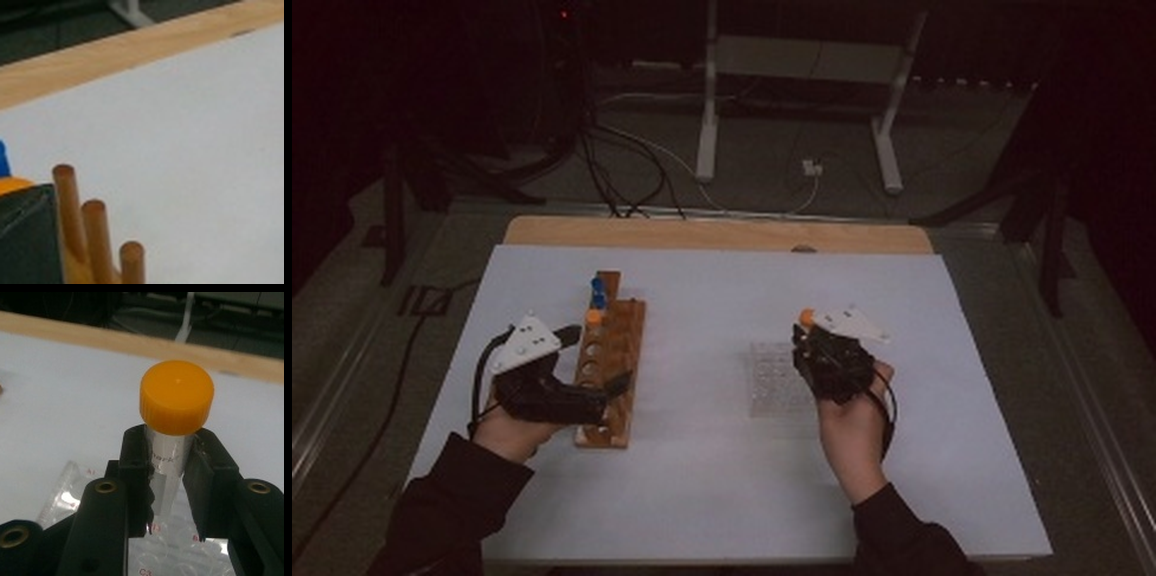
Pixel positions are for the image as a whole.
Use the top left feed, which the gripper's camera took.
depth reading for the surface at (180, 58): 470 mm
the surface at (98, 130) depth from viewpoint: 390 mm
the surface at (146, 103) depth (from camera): 415 mm
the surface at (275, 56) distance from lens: 471 mm
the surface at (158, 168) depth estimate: 353 mm
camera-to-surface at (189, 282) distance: 275 mm
